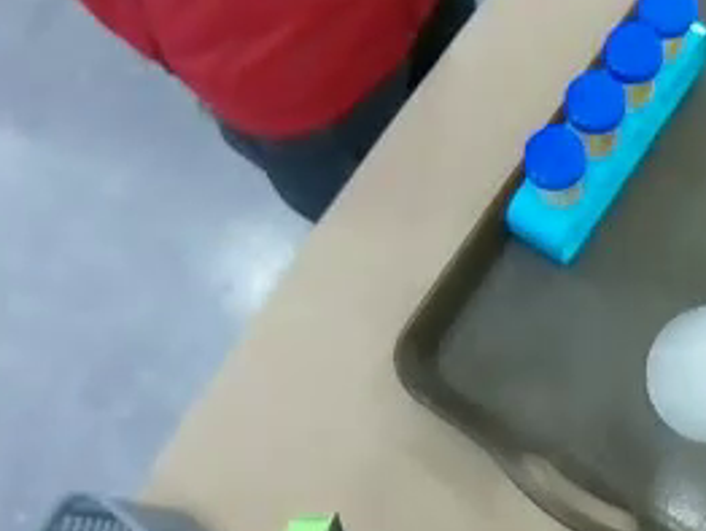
- Taking depth into account, what's the distance between the blue rack at [594, 152] and pixel [211, 198]? A rough figure will do.
- Roughly 4 ft.
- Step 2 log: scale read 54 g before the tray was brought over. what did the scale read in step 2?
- 54 g
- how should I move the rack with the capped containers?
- keep it level, grip the base
- How far does the camera sit from pixel [494, 526]? A rough figure will do.
- I'd estimate 2 ft.
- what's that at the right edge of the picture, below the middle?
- It's a smooth, rounded white object, partly cut off by the frame.
- Between pixel [656, 152] and pixel [144, 66], how far is it? A rough figure will do.
- 4 ft
- What depth would a depth sensor at the camera report for the dark tray at [553, 491]? A rough figure will do.
- It's 2 ft away.
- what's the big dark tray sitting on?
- a beige tabletop
